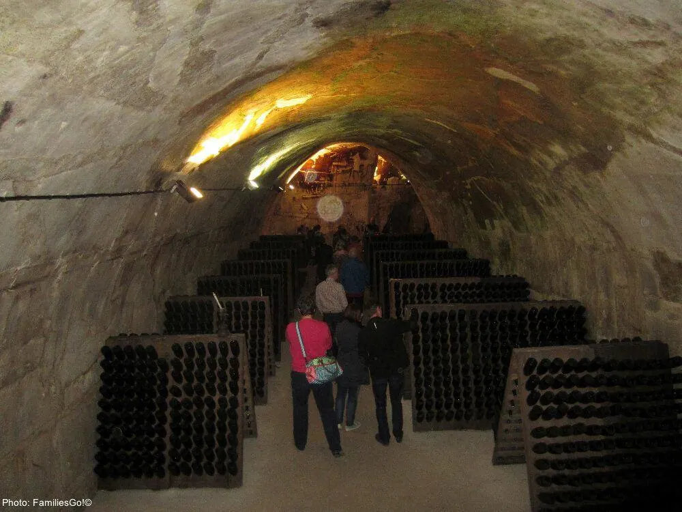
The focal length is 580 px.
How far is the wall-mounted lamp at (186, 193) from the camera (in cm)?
544.1
